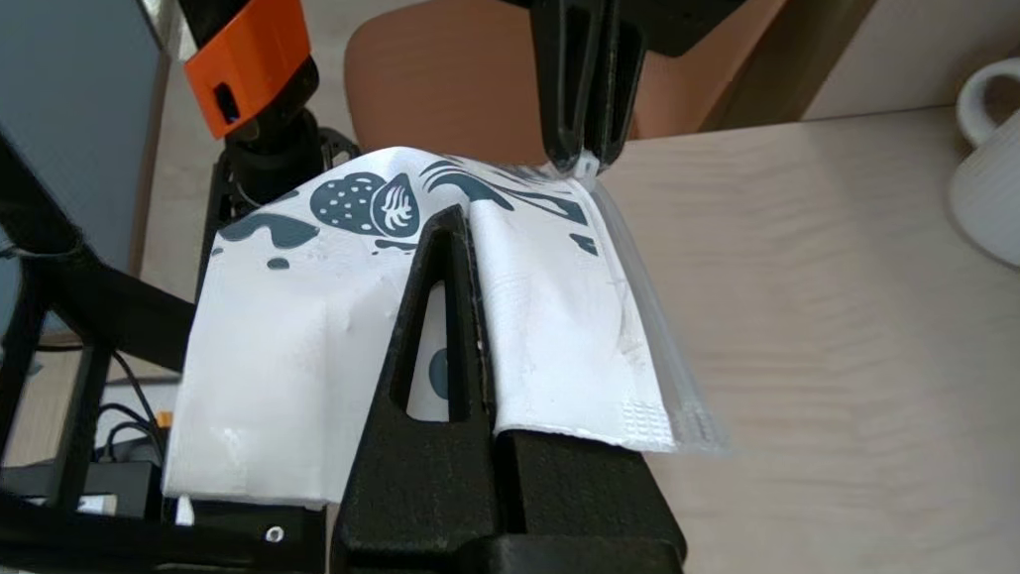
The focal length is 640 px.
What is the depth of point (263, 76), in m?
0.47
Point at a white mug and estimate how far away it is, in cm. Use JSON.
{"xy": [998, 191], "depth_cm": 37.2}
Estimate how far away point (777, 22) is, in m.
0.60
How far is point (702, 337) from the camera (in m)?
0.38
